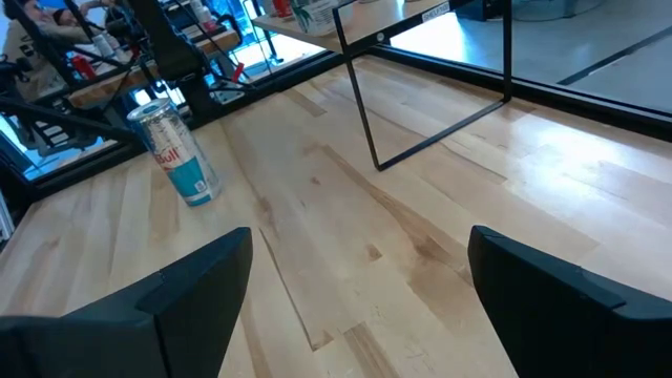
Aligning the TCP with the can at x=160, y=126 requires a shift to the left.
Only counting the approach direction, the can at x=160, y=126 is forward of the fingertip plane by 11.3 inches.
